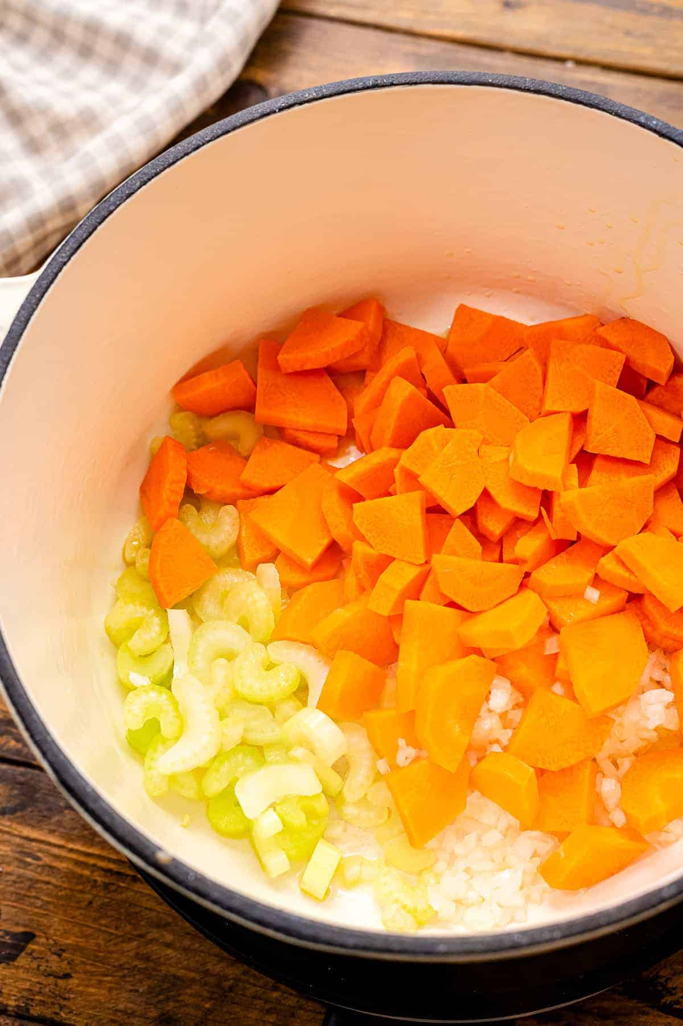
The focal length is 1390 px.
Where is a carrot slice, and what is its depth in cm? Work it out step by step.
Location: (425, 646)
Edges: (399, 711), (443, 607)
Size in the image = √((443 − 399)² + (711 − 607)²) = 113 px
Real size ≈ 3.3 cm
Distance from the camera = focal length × real size ÷ size in the image = 1390 × 3.3 ÷ 113 = 40.6 cm
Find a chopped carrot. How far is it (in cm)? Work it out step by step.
Location: (451, 707)
Edges: (433, 761), (469, 656)
Size in the image = √((469 − 433)² + (761 − 656)²) = 111 px
Real size ≈ 3.1 cm
Distance from the camera = focal length × real size ÷ size in the image = 1390 × 3.1 ÷ 111 = 38.8 cm
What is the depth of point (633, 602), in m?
0.408
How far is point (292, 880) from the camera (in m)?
0.389
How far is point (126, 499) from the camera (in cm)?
44.1
